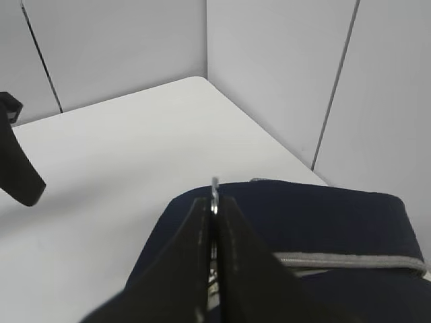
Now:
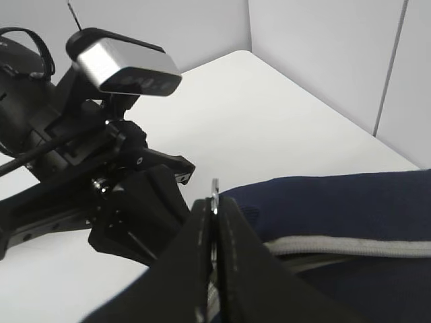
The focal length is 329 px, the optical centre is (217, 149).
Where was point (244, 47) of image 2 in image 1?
[199, 73]
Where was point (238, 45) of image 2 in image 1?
[194, 71]
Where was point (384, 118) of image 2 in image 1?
[321, 154]
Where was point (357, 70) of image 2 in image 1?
[300, 109]
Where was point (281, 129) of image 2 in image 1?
[229, 157]
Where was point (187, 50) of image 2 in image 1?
[143, 70]
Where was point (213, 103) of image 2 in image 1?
[165, 126]
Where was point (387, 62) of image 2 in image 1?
[325, 105]
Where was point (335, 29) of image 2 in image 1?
[282, 70]
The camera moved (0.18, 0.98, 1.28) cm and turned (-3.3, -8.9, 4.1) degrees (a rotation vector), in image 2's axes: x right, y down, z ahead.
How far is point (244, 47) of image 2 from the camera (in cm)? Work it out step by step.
In image 1: (199, 73)
Lens distortion: small
Without the rotation = (199, 73) rotated by (3.3, 8.9, -4.1) degrees = (244, 52)
Shift in y = 52 - 47 = 5 px, too small to triangulate
Depth by eye ≈ 81.8 cm
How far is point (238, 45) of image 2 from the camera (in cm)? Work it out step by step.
In image 1: (194, 71)
Lens distortion: small
Without the rotation = (194, 71) rotated by (3.3, 8.9, -4.1) degrees = (239, 51)
Shift in y = 51 - 45 = 6 px, too small to triangulate
Depth by eye ≈ 80.7 cm
